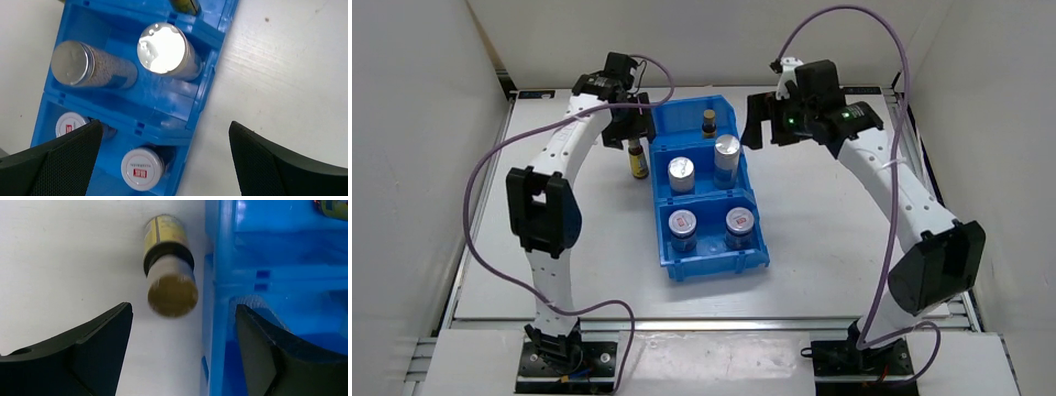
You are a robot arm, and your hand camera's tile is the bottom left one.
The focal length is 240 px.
<question>Sideways adjustment for the bottle at (168, 270) (centimeters)?</question>
<answer>Left by 0.7 cm.</answer>
<question>Guess how far the bottle at (168, 270) is from the lens. (Unit: centimeters)</question>
<answer>13.1 cm.</answer>
